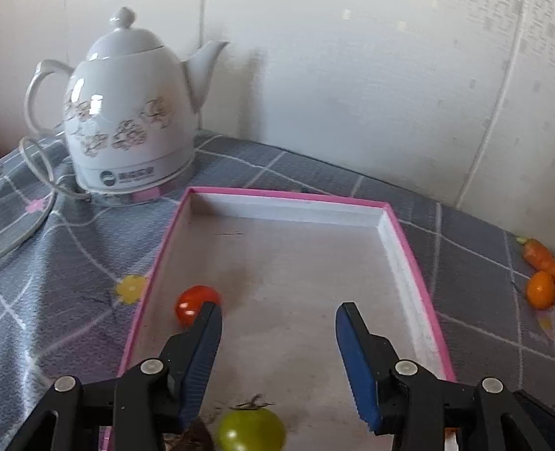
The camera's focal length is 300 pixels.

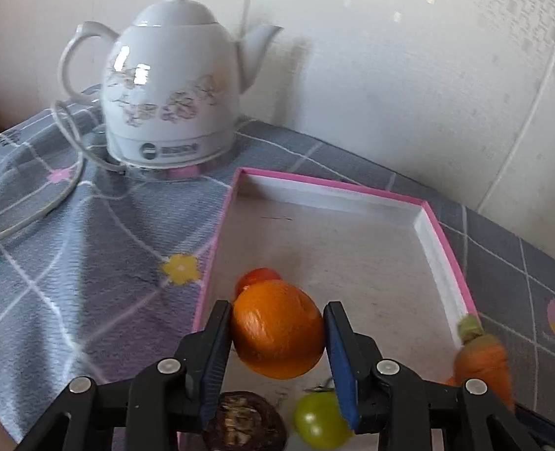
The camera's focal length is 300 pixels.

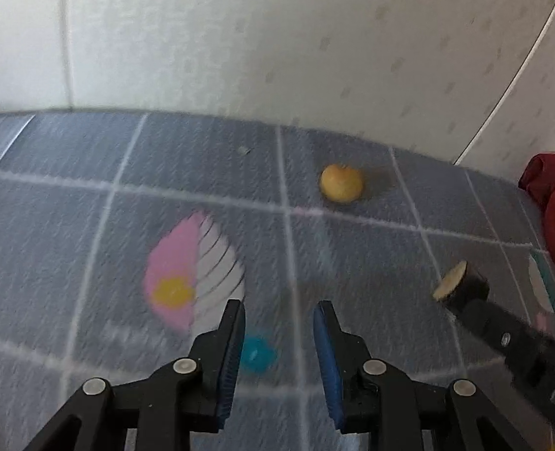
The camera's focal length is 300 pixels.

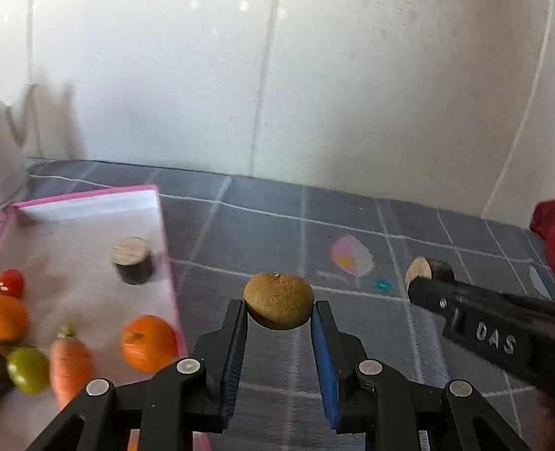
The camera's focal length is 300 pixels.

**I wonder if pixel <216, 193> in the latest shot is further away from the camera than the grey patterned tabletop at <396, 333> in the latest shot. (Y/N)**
Y

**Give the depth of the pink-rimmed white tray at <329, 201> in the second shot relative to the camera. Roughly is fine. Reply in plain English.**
Looks like 285 mm.

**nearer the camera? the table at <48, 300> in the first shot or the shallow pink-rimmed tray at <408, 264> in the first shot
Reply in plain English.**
The table is closer.

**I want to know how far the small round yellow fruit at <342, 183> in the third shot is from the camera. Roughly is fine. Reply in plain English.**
That's 188 mm.

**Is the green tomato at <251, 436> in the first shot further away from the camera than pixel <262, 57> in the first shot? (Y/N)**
N

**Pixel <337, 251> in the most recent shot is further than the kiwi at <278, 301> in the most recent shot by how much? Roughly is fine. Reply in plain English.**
by 209 mm

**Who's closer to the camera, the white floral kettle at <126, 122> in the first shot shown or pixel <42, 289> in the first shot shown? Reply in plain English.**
pixel <42, 289> in the first shot shown

